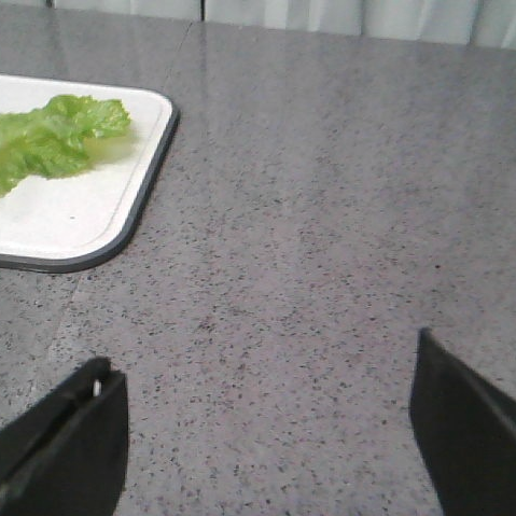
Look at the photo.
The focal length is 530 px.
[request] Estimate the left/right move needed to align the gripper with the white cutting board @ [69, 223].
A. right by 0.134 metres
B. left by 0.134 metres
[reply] B. left by 0.134 metres
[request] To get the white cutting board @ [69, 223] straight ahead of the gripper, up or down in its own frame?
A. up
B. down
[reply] B. down
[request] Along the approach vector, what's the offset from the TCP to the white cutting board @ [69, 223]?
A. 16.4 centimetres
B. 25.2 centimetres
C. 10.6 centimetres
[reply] B. 25.2 centimetres
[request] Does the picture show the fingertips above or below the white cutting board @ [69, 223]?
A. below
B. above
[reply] A. below
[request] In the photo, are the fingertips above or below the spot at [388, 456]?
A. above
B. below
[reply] A. above
